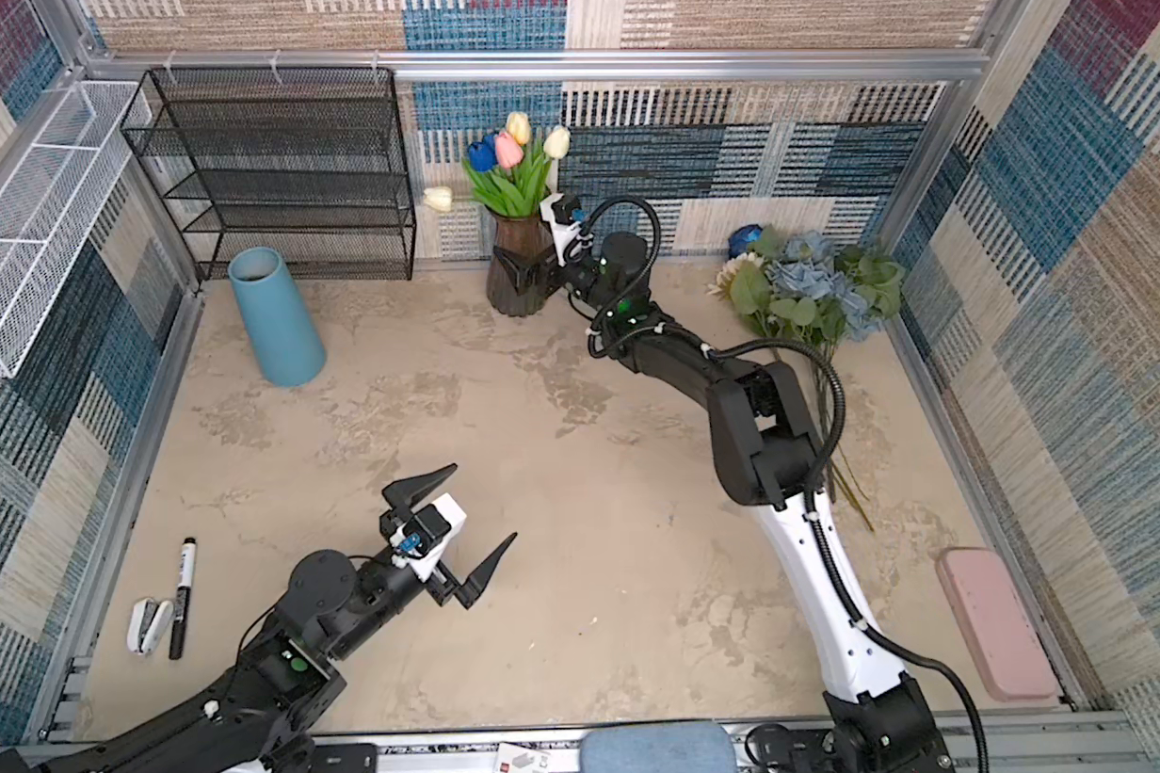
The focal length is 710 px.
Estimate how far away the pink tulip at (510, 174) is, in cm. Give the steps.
Edges: (510, 134), (510, 215)
Actual size ≈ 11.7 cm
Size in pixels = 215 − 134 = 81 px
Depth = focal length × actual size / size in pixels = 710 × 11.7 / 81 = 102.6 cm
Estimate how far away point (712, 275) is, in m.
1.198
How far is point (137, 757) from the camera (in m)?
0.497
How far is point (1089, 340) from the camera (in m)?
0.824
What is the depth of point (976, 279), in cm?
102.3
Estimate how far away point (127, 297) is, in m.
1.072
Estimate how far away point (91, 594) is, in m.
0.928
